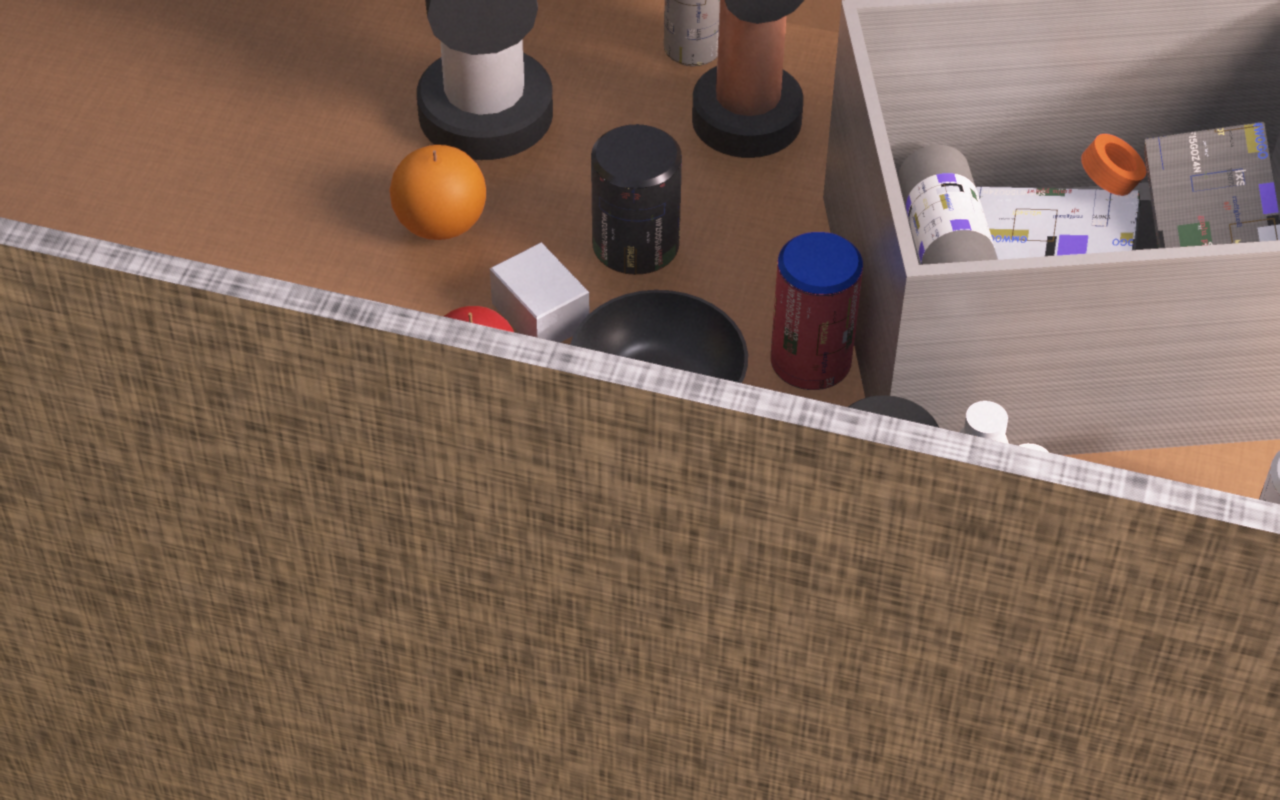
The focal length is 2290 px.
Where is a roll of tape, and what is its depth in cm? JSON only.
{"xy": [1113, 165], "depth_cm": 185.4}
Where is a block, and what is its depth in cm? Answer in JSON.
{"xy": [539, 295], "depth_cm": 184.2}
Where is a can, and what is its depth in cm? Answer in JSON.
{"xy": [636, 198], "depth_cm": 184.4}
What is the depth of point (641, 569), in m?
1.428
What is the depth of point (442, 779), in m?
1.706
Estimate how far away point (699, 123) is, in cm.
200.7
